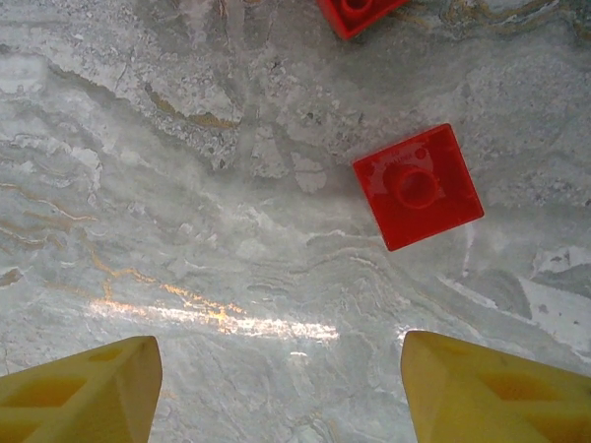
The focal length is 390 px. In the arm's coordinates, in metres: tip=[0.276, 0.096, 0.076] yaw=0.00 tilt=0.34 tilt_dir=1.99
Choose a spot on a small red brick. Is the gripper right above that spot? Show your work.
Small red brick: pixel (419, 186)
Going straight down, the gripper lands at: (302, 273)
Gap right in the image: about 0.039 m
Gap up in the image: about 0.037 m
Image right, in the arm's axes = (cos(yaw), sin(yaw)) = (cos(0.00), sin(0.00)) = (1.000, 0.000)
Image up, in the arm's axes = (-sin(yaw), cos(yaw)) = (0.000, 1.000)
Move = gap right * image right + gap up * image up = 0.039 * (1.000, 0.000) + 0.037 * (0.000, 1.000) = (0.039, 0.037) m
Goal = tip + move = (0.276, 0.096) + (0.039, 0.037) = (0.315, 0.133) m
Distance to move = sqrt(0.039^2 + 0.037^2) = 0.054 m
Lined up (within 0.02 m)? 0.054 >= 0.02, so no
